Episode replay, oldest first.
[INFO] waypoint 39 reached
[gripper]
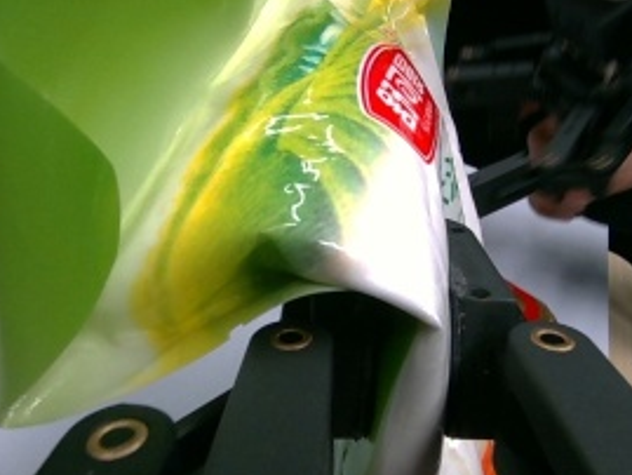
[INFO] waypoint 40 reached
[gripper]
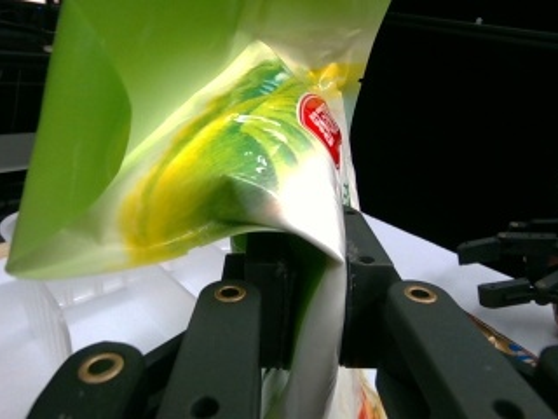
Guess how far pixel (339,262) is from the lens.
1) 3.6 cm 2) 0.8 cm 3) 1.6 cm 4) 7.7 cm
4
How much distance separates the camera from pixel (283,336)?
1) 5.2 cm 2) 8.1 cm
2
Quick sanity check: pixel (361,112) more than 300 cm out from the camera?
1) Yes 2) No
2
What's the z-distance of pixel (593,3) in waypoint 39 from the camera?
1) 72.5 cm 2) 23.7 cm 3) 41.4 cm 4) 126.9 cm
2
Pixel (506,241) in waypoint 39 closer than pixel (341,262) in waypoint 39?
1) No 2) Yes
1
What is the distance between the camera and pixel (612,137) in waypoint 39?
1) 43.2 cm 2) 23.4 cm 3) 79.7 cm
2
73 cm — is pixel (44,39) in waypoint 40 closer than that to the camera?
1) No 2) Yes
1
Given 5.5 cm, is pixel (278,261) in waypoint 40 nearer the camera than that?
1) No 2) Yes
1
